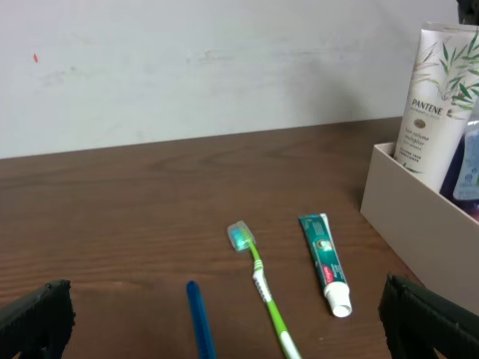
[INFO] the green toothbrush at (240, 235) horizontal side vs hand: right
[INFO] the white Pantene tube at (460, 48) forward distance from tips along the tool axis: 207 mm
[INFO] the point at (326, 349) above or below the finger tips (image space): below
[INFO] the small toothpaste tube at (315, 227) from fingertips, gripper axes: right: 105 mm, down: 132 mm, forward: 226 mm
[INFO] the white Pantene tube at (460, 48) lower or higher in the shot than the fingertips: higher
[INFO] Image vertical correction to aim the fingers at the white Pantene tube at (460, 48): up
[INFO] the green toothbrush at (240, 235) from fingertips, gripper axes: right: 23 mm, down: 143 mm, forward: 228 mm
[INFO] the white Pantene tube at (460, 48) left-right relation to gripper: right
